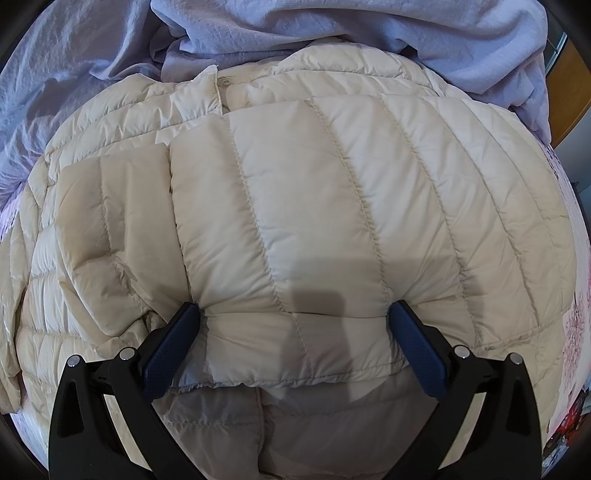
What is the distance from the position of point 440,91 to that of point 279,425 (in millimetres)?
328

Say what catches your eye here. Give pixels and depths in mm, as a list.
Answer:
- folded jacket panel (296, 206): 111 mm

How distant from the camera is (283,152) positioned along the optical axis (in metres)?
0.120

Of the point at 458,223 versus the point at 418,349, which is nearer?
the point at 418,349

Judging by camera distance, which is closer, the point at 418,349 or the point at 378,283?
the point at 418,349

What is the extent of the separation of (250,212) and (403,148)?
0.102 metres

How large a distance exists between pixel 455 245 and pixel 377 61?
20.4cm

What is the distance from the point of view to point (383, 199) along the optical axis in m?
0.115

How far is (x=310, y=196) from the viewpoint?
112mm

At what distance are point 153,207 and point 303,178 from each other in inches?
3.41

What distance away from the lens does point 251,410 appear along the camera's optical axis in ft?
0.298

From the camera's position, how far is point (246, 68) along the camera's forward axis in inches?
7.09

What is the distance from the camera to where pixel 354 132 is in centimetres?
12.8

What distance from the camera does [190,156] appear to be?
12.5 cm

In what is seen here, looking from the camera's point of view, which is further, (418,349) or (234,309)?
(234,309)

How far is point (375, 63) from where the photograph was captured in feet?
0.572

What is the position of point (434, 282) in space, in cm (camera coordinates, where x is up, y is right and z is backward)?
(-2.3, 7.7, -10.7)

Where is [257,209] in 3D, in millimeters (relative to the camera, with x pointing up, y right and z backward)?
(15, -19, -113)
